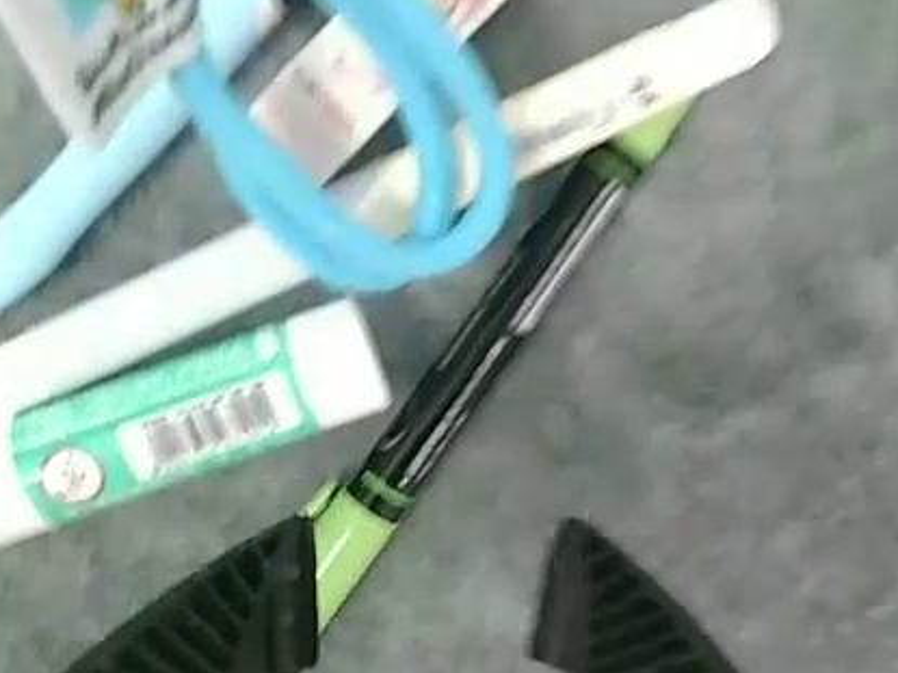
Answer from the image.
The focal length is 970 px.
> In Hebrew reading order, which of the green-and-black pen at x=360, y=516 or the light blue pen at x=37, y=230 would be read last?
The light blue pen.
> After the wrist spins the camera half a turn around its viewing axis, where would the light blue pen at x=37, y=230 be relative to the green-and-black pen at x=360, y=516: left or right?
Right.
